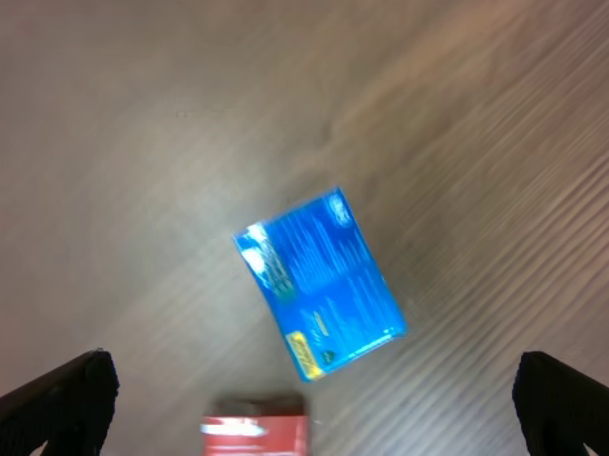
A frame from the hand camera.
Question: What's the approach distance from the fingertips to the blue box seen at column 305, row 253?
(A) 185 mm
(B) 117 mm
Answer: A

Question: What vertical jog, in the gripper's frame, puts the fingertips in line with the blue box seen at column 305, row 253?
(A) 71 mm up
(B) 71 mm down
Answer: B

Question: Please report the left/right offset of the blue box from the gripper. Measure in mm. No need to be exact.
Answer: 4 mm to the left

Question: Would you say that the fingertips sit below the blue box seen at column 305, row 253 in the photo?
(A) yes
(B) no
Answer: A

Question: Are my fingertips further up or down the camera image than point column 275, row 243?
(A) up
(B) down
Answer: B

